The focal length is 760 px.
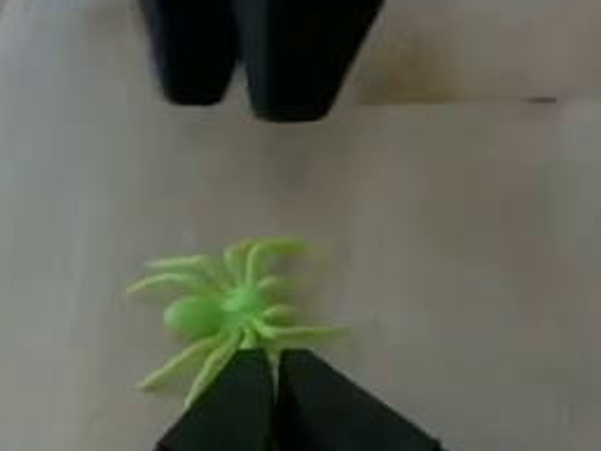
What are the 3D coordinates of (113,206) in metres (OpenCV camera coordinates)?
(-0.034, -0.003, 0.136)

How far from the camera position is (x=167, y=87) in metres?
0.127

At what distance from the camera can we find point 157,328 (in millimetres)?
120

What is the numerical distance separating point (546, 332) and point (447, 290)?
0.048ft

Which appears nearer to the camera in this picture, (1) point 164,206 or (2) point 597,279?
(2) point 597,279

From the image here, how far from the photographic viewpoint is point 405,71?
141 millimetres

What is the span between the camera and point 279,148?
0.136m

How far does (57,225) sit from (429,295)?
67 mm

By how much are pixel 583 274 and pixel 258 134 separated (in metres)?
0.059

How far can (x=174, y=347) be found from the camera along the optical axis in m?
0.118

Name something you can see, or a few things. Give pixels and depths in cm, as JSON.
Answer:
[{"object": "small yellow-green spider", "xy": [230, 311], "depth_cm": 11.9}]

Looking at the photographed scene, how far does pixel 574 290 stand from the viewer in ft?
0.369

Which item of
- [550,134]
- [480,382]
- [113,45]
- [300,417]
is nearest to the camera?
[300,417]

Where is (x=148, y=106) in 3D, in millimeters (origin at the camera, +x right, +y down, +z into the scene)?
(-30, -23, 148)

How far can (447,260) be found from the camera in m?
0.118

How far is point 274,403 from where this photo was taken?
0.291 feet
